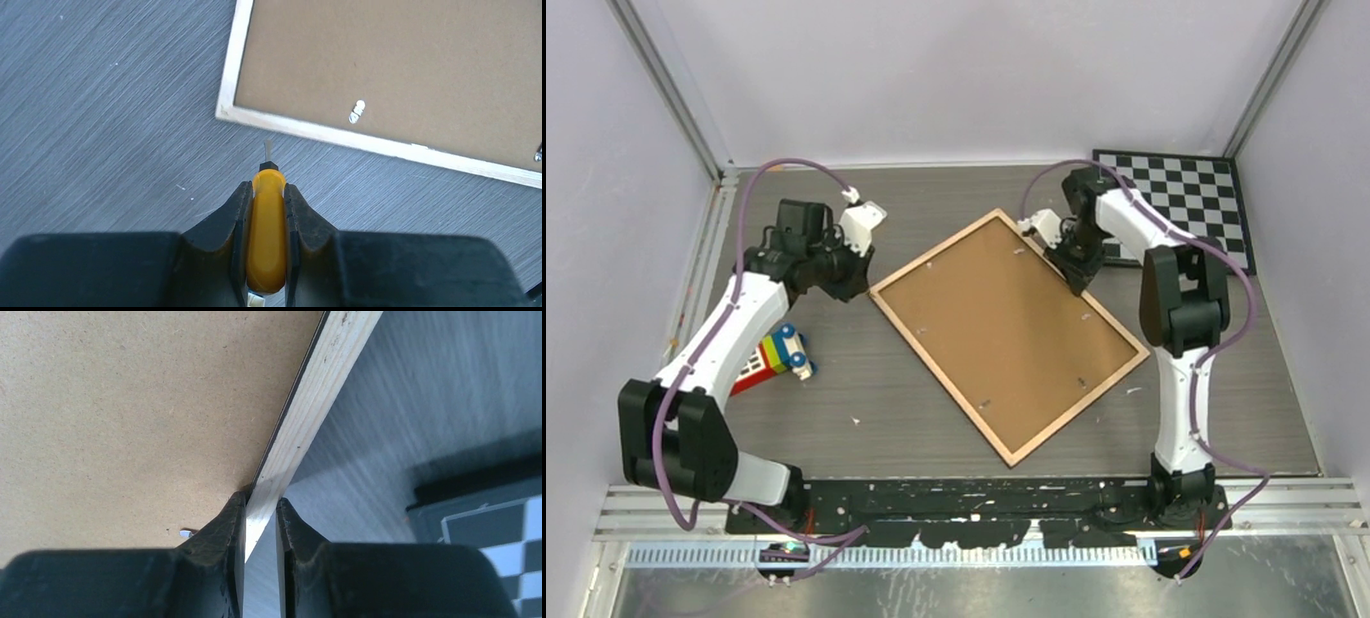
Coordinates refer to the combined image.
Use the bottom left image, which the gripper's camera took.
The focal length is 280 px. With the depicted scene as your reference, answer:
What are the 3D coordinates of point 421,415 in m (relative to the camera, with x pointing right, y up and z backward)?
(0.070, 0.024, -0.125)

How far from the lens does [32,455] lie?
0.486 ft

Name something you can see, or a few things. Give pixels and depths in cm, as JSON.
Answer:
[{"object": "board", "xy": [128, 406], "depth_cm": 12.5}]

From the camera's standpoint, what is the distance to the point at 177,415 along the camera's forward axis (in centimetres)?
12.7

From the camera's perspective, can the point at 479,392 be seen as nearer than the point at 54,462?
Yes

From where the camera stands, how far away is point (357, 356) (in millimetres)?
100

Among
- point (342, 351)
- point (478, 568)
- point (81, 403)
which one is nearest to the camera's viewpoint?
point (478, 568)

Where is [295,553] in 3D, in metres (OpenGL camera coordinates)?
(0.007, -0.022, -0.072)

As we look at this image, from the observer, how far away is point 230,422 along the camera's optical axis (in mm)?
129

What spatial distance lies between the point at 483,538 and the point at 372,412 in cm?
9.4

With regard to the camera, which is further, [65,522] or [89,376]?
[65,522]

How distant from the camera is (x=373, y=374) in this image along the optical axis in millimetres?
114

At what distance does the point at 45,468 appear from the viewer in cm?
15.4

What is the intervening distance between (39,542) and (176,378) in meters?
0.175

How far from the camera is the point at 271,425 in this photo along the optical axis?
0.427 feet

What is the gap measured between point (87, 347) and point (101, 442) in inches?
1.92

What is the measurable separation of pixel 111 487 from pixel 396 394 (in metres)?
0.158

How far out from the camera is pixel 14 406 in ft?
0.418
